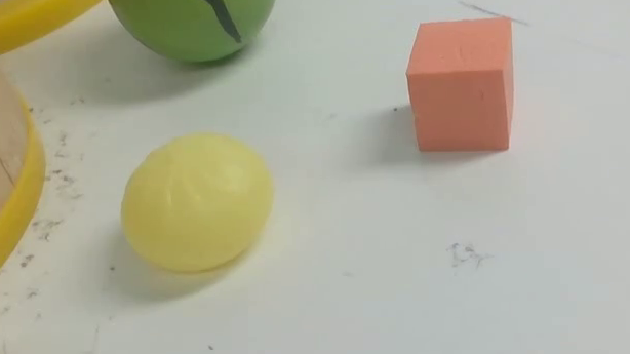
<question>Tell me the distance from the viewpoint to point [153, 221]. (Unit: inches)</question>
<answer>12.6 inches</answer>
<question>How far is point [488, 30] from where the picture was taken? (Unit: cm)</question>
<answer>34.7 centimetres</answer>
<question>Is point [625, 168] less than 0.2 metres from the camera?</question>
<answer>No</answer>
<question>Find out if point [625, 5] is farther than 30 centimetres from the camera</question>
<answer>Yes</answer>
